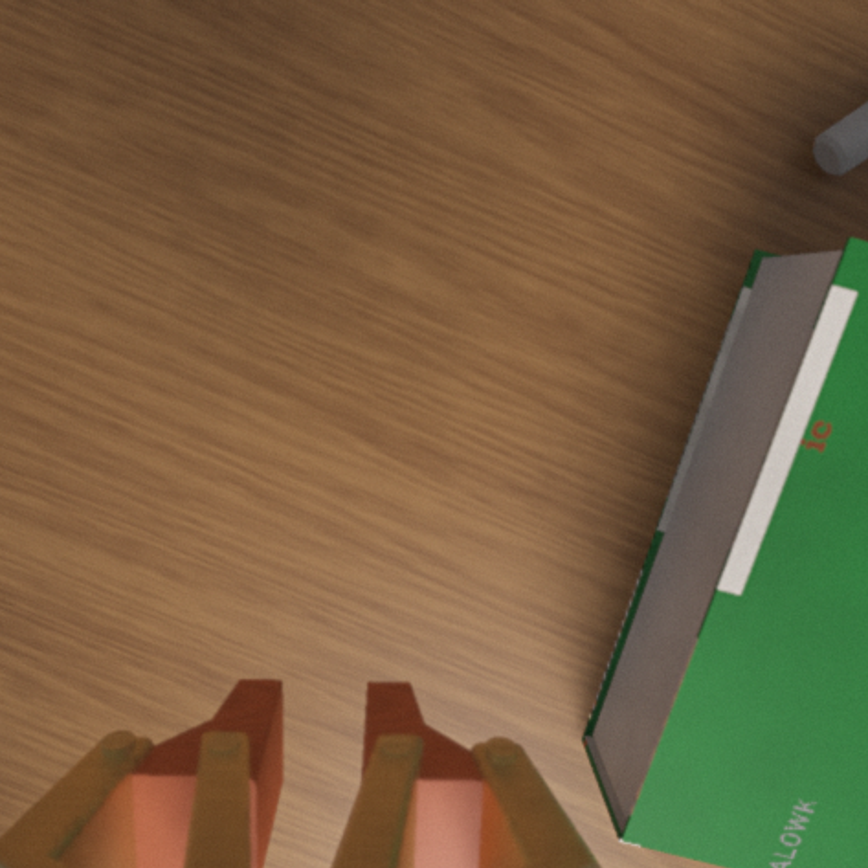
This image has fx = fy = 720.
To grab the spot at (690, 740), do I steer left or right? right
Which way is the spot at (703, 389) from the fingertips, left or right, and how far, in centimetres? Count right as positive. +8.4
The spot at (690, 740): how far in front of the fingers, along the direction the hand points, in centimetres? 1.3
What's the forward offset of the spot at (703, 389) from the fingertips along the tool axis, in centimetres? 4.9
